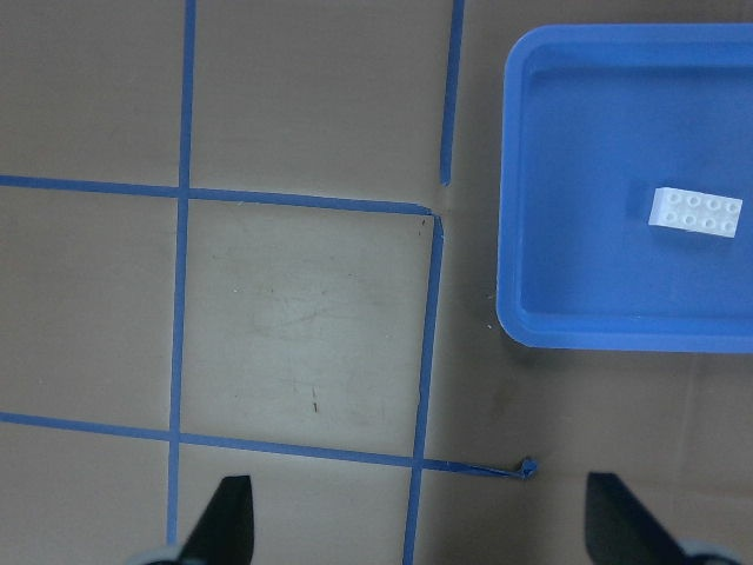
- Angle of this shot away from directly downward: 8°
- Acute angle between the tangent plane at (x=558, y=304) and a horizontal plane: 1°
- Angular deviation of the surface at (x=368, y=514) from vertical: 90°
